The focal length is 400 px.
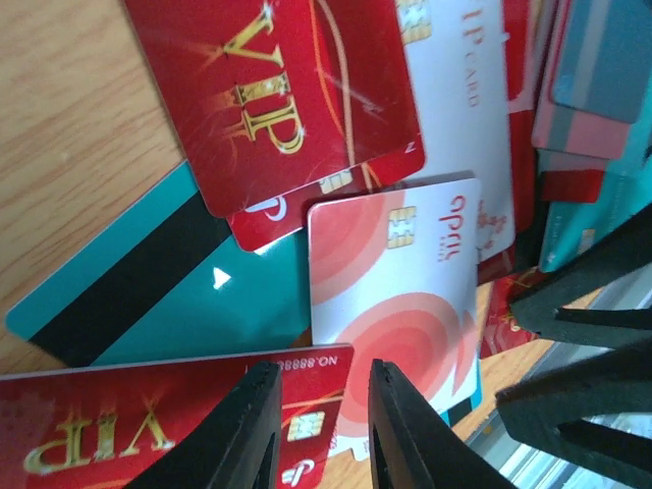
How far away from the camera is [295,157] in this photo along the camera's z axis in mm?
90

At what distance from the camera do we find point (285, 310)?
103 mm

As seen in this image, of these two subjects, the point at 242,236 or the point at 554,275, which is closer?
the point at 242,236

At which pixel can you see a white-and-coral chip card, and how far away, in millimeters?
[397, 295], 117 millimeters

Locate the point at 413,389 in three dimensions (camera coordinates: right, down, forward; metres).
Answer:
(0.017, 0.029, 0.077)

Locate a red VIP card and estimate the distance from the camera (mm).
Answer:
(122, 438), 90 mm

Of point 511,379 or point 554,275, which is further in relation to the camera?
point 511,379

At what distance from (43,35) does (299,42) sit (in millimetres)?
45

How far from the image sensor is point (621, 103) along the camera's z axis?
146 mm

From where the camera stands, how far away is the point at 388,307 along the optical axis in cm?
11.7

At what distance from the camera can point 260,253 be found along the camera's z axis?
0.311 ft

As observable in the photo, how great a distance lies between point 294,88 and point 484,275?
9.2 centimetres

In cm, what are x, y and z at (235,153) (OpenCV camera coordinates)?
(-1.8, -1.9, 8.4)

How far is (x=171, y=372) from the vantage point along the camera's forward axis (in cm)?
9.1

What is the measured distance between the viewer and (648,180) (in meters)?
0.17

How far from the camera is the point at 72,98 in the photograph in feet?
0.23

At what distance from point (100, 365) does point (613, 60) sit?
181mm
